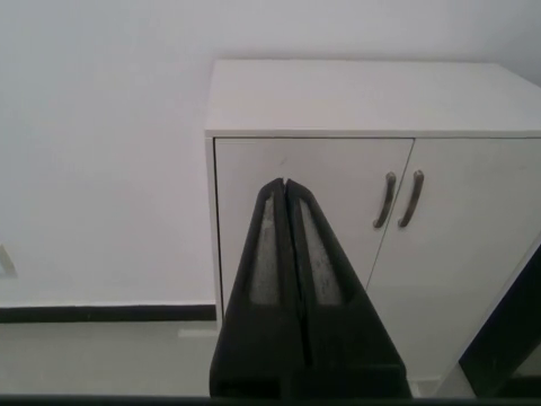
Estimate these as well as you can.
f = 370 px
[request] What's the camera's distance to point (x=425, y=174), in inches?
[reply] 18 inches, roughly.
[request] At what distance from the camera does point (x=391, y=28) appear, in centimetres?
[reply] It's roughly 61 centimetres from the lens.
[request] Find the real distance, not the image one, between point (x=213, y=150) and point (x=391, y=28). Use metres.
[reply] Somewhere around 0.40 metres.
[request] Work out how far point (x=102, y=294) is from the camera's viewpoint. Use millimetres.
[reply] Looks like 938 millimetres.
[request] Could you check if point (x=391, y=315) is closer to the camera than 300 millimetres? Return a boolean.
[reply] false
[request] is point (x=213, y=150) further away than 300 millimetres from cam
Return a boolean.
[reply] true
